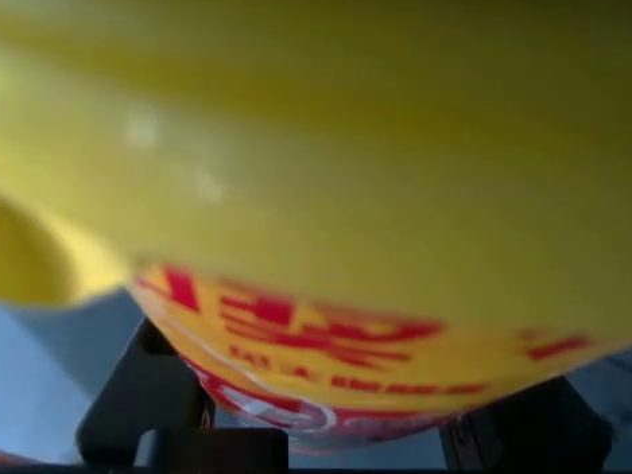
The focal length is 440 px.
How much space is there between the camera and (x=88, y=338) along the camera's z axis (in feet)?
1.004

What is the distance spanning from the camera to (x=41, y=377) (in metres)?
0.291

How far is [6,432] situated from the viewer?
0.270 meters

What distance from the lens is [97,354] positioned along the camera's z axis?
0.299 meters

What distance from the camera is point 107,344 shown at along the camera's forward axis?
303mm

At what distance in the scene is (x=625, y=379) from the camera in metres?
0.209

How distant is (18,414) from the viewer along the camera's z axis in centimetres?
27.7

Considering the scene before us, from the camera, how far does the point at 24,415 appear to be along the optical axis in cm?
27.6
